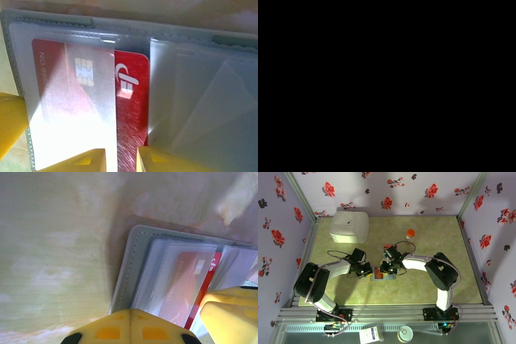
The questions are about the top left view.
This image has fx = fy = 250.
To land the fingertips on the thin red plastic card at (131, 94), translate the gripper four millimetres to the right, twenty-three millimetres up and nine millimetres forward.
